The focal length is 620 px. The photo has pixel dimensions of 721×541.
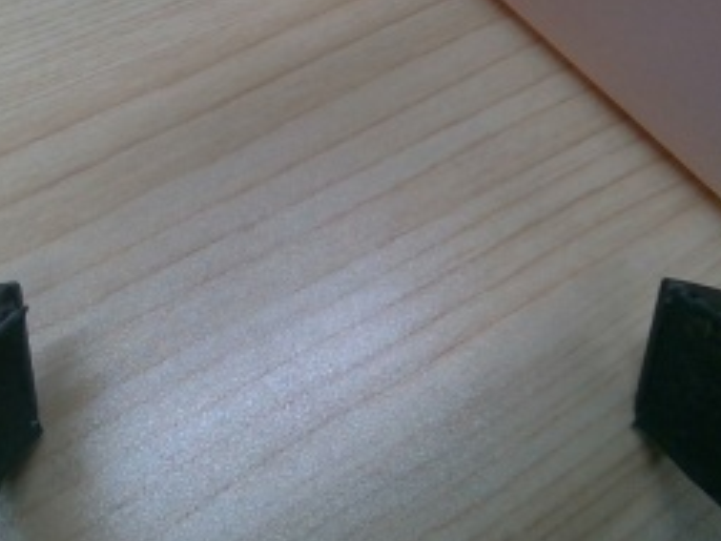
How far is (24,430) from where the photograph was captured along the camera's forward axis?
0.081 metres

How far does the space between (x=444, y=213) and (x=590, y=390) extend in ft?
0.136

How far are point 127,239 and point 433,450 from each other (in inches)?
2.63

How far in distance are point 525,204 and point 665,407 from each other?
50 mm

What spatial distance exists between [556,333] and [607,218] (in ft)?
0.093

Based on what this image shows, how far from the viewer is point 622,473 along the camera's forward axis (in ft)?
0.360

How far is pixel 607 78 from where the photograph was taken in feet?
0.452

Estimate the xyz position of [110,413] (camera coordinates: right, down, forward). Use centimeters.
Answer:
(-4.2, 2.4, 9.9)

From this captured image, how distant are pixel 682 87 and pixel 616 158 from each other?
18 mm

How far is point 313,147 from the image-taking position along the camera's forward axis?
128 millimetres

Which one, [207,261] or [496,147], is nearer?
[207,261]

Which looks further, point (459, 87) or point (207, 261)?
point (459, 87)

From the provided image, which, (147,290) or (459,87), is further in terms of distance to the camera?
(459,87)

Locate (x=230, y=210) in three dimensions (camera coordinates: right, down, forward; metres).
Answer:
(-0.026, -0.012, 0.119)

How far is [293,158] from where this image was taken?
4.95 inches

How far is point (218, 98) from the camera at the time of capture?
0.424 feet

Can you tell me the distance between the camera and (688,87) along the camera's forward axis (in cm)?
12.5

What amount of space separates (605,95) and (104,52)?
0.111 meters

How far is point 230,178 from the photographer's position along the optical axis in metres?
0.122

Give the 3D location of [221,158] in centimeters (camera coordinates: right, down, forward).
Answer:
(-2.8, -2.3, 12.3)

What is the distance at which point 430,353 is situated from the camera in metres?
0.113
